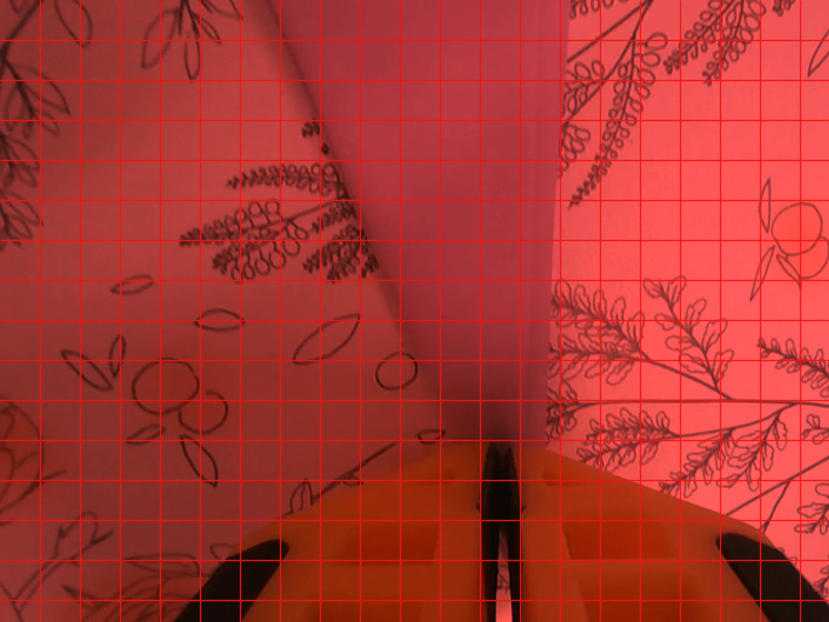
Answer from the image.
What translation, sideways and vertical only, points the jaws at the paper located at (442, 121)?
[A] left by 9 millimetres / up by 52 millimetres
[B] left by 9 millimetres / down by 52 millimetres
A
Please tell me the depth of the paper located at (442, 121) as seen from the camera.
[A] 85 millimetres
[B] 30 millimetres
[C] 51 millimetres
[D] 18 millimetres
A
